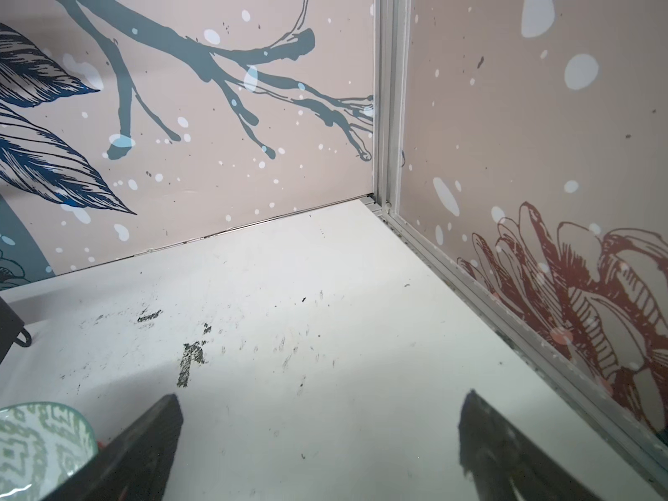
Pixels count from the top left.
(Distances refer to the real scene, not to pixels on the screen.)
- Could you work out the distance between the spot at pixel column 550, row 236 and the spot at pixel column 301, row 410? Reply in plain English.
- A string stretched from the spot at pixel column 550, row 236 to the spot at pixel column 301, row 410 would measure 27.6 centimeters.
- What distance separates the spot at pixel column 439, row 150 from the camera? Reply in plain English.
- From where the picture was taken, the spot at pixel column 439, row 150 is about 39.8 centimeters away.
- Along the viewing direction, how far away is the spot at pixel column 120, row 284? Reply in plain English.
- The estimated depth of the spot at pixel column 120, row 284 from the camera is 36.7 centimeters.
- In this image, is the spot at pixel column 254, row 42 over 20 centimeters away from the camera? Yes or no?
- Yes.
